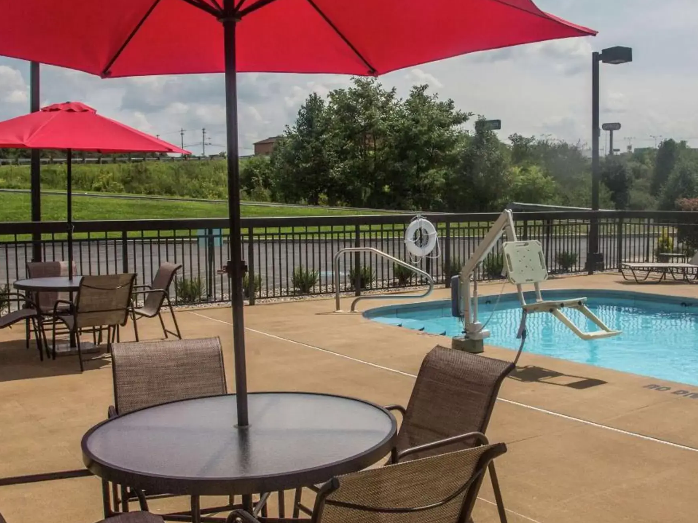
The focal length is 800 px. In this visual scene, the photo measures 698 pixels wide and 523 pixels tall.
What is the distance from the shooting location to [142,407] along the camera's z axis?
326 cm

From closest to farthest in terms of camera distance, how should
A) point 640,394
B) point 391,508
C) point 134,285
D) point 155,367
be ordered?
point 391,508
point 155,367
point 640,394
point 134,285

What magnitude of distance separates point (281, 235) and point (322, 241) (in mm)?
565

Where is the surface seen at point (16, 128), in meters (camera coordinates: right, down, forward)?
(-2.94, -1.18, 7.27)

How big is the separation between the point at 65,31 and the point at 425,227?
281 inches

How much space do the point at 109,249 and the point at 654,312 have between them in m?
21.4

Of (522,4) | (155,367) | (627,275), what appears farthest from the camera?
(627,275)

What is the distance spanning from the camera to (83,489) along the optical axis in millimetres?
3854

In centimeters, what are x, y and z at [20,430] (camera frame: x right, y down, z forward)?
(-195, 101, 488)

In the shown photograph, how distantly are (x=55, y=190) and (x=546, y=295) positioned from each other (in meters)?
36.8

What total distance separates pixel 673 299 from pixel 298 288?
5273 mm

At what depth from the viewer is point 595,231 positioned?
1376cm

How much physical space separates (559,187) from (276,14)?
41107 mm

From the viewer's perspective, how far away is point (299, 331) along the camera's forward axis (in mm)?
8172

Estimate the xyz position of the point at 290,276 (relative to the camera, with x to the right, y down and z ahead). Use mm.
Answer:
(-1076, 279, 15002)

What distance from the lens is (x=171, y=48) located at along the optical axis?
4.22m

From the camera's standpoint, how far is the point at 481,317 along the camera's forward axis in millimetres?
11320

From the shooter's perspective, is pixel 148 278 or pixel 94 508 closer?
pixel 94 508

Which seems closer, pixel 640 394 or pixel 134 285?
pixel 640 394

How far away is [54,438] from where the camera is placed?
469 cm

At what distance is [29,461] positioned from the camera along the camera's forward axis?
14.1ft

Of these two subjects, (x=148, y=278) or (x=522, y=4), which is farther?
(x=148, y=278)

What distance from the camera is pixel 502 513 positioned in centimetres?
295
